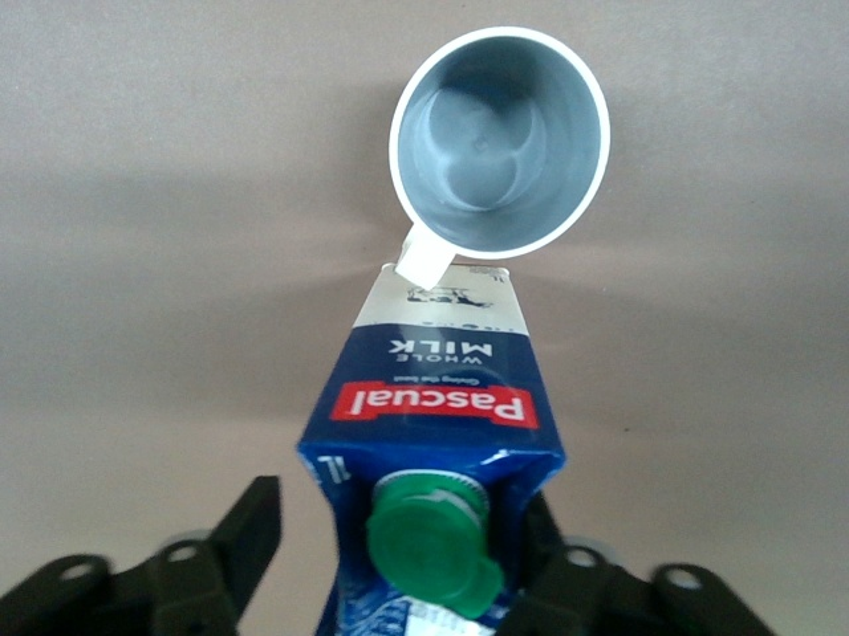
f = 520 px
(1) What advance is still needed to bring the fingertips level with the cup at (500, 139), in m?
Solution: 0.13
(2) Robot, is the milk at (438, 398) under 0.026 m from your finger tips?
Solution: no
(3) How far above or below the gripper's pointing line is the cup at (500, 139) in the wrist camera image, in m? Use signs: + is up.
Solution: +0.15
